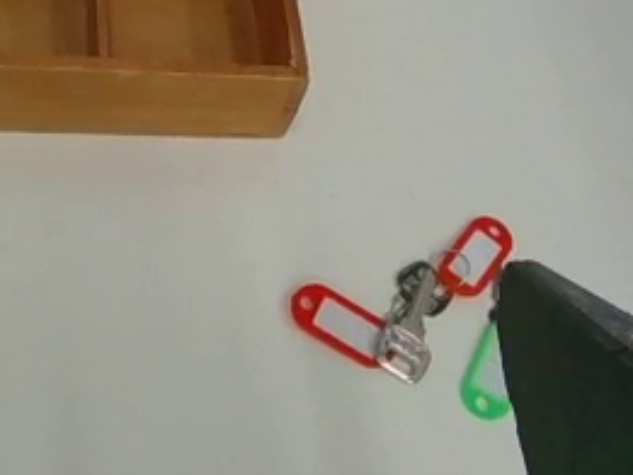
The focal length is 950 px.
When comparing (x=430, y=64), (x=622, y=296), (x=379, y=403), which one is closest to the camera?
(x=379, y=403)

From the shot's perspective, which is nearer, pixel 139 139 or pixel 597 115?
pixel 139 139

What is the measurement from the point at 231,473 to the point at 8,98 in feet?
0.575

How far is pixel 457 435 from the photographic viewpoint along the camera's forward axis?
15.77 inches

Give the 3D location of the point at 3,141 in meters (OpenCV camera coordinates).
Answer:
(-0.135, -0.041, 0.398)

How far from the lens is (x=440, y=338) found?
417 mm

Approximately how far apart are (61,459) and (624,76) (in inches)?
13.87

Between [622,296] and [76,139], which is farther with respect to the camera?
[622,296]

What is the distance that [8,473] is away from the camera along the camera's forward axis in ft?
1.124

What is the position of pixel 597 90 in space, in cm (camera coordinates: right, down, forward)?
(14.8, -7.8, 50.8)

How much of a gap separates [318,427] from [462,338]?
7.8 cm

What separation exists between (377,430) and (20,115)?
0.197 metres

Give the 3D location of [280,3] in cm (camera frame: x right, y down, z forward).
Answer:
(-1.7, -10.6, 42.1)

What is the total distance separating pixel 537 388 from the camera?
0.134 meters

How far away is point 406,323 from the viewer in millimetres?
412

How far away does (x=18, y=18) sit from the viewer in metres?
0.422

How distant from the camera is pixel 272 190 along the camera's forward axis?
426 millimetres

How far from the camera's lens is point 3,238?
14.95 inches

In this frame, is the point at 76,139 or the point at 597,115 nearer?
the point at 76,139

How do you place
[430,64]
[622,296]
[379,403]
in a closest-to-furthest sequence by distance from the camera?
1. [379,403]
2. [622,296]
3. [430,64]

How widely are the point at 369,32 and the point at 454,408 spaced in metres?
0.194

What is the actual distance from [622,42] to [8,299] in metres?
0.357

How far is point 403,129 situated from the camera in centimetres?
46.1
